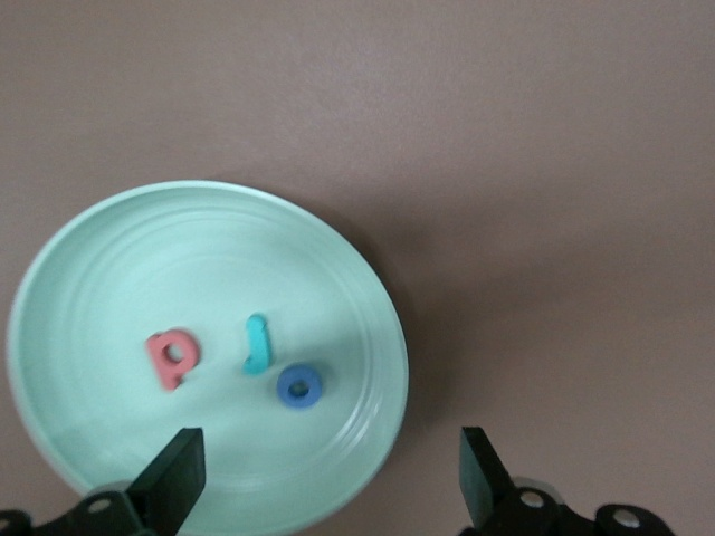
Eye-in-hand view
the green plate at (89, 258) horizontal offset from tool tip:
12 cm left.
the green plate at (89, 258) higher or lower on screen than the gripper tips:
Higher.
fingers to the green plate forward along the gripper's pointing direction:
5 cm.
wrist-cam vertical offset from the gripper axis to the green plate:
6 cm up.
